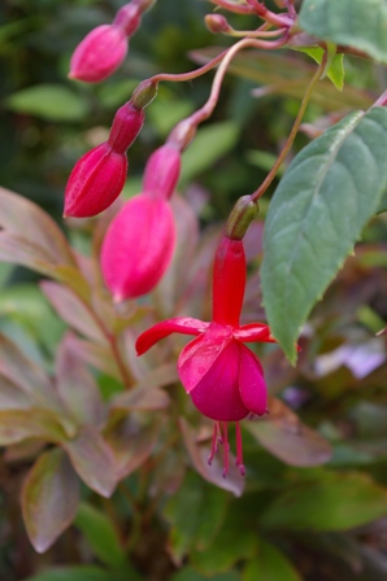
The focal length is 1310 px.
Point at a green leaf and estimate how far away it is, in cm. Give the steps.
Pixel: (49, 498)
Opposite edges: (40, 551), (57, 449)
Span in pixels = √((57 - 40)² + (551 - 449)²) = 103 px
True span ≈ 3.1 cm
Depth = focal length × true span / span in pixels = 1310 × 3.1 / 103 = 39.4 cm
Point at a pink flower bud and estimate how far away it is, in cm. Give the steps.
Pixel: (138, 247)
Opposite edges: (118, 301), (153, 196)
Span in pixels = √((153 - 118)² + (301 - 196)²) = 111 px
True span ≈ 2.7 cm
Depth = focal length × true span / span in pixels = 1310 × 2.7 / 111 = 31.9 cm
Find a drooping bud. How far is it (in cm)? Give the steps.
Pixel: (103, 167)
Opposite edges: (75, 217), (137, 109)
Span in pixels = √((137 - 75)² + (217 - 109)²) = 125 px
True span ≈ 2.9 cm
Depth = focal length × true span / span in pixels = 1310 × 2.9 / 125 = 30.4 cm
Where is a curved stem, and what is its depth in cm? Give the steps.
Pixel: (291, 134)
Opposite edges: (255, 201), (326, 53)
Span in pixels = √((326 - 255)² + (201 - 53)²) = 164 px
True span ≈ 3.7 cm
Depth = focal length × true span / span in pixels = 1310 × 3.7 / 164 = 29.6 cm
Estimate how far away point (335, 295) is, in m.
0.548
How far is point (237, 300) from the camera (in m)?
0.310
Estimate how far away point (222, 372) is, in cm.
29.0
